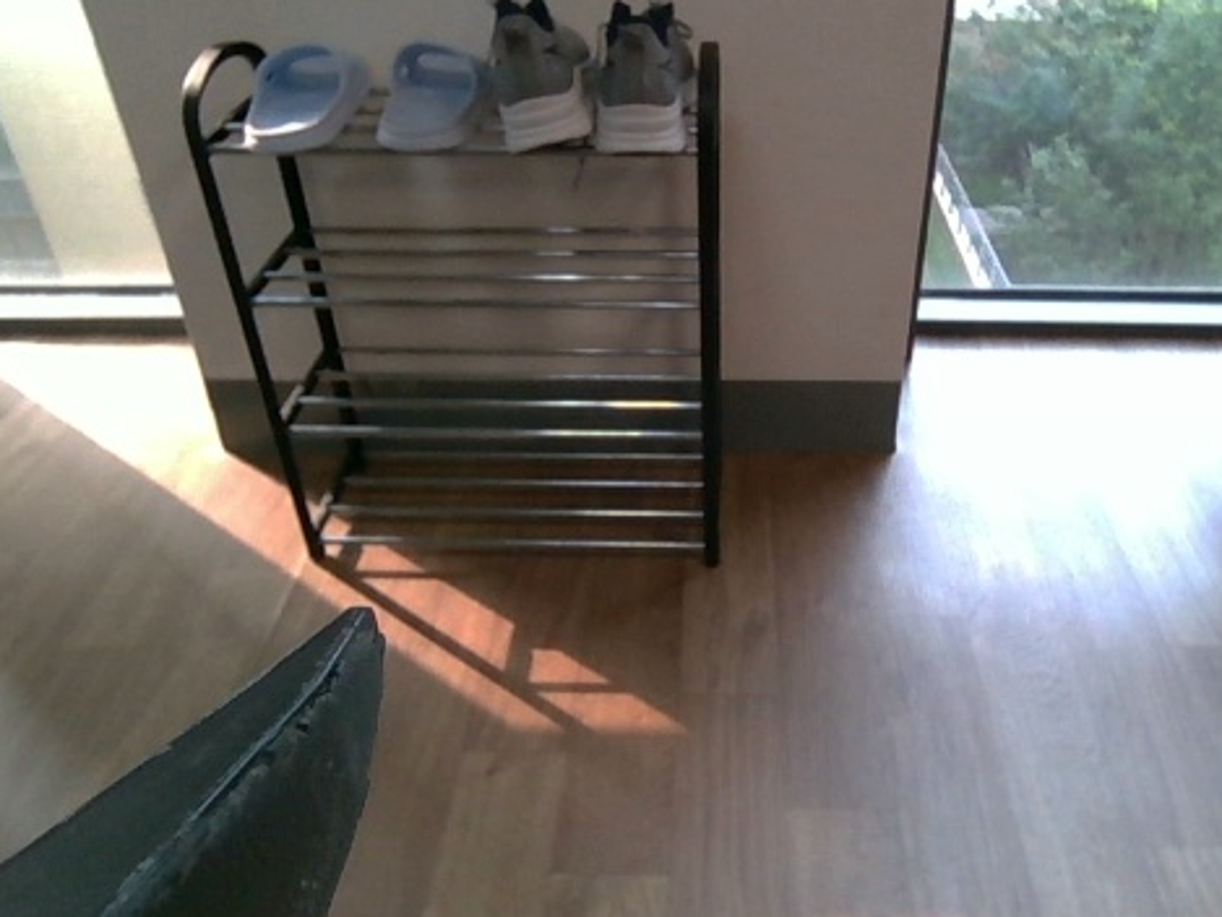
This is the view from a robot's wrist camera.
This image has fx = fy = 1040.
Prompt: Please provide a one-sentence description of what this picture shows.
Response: A rack with metal bars and a black frame holds footwear against a pale wall between windows, on a sunlit wood-look floor, with a dark gripper part in the lower left corner.

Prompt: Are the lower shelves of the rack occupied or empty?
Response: They are empty.

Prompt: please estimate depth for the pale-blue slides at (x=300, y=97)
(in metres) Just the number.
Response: 1.014

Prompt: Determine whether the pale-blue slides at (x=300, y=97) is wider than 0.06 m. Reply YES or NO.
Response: YES

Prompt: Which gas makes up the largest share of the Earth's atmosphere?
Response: Nitrogen.

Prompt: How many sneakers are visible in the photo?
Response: Two sneakers.

